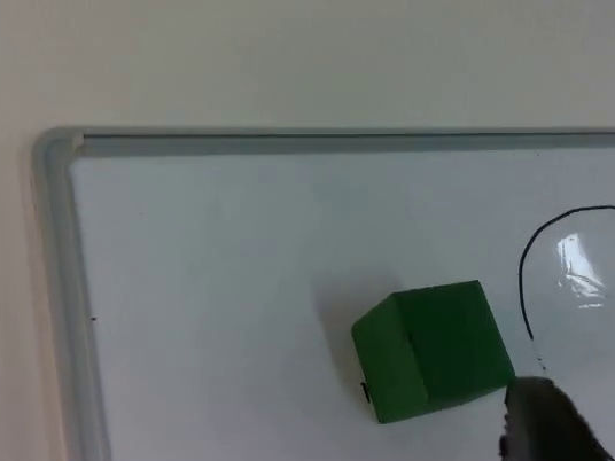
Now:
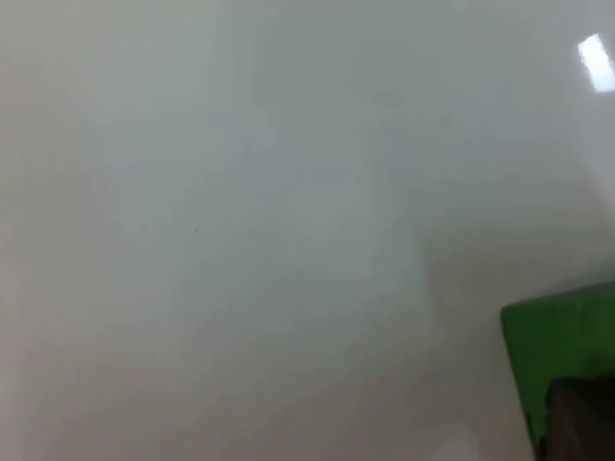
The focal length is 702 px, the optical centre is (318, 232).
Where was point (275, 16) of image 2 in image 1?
[325, 213]
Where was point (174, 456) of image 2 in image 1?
[284, 367]
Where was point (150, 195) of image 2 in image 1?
[277, 274]
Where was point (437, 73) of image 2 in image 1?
[390, 238]
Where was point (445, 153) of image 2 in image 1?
[393, 269]
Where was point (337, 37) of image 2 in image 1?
[349, 222]
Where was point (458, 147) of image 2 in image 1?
[399, 268]
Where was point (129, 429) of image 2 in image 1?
[268, 354]
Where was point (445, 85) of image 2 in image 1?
[394, 243]
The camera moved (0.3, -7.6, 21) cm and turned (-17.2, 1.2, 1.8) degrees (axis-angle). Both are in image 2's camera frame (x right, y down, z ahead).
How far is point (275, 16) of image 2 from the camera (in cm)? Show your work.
Same point in image 1: (325, 213)
Lens distortion: small
With the camera's turn undone = (325, 213) rotated by (17.2, -1.2, -1.8) degrees = (306, -6)
Disparity in x = 306 - 275 = 31 px
Pixels from centre = 306 - 318 = -12 px
Depth = (focal length * move right - pixels from centre * move ahead) / disparity = (702 * 0.3 - (-12) * 21) / 31 = (210.6 - (-252)) / 31 = 462.6 / 31 = 14.9 cm
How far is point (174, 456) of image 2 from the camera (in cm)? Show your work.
Same point in image 1: (284, 367)
Lens distortion: small
With the camera's turn undone = (284, 367) rotated by (17.2, -1.2, -1.8) degrees = (271, 156)
Disparity in y = 156 - 456 = -300 px
Pixels from centre = 156 - 232 = -76 px
Depth = (focal length * move down - pixels from centre * move ahead) / disparity = (702 * (-7.6) - (-76) * 21) / (-300) = (-5335.2 - (-1596)) / (-300) = -3739.2 / (-300) = 12.5 cm
